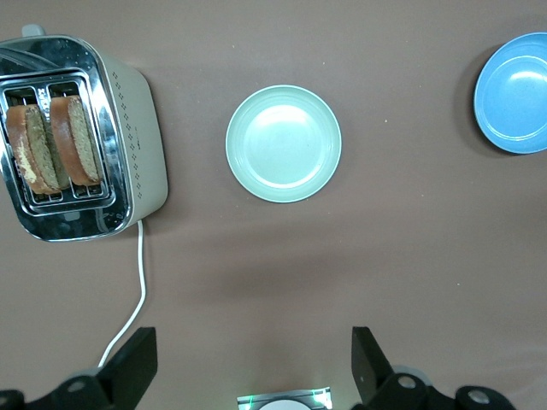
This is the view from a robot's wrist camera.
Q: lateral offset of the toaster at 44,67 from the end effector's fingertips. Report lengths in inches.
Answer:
left 10 in
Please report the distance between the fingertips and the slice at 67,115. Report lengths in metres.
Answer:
0.34 m
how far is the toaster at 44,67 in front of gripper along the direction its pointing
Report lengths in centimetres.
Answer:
24 cm
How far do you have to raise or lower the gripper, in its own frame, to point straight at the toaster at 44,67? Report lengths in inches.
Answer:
up 8 in
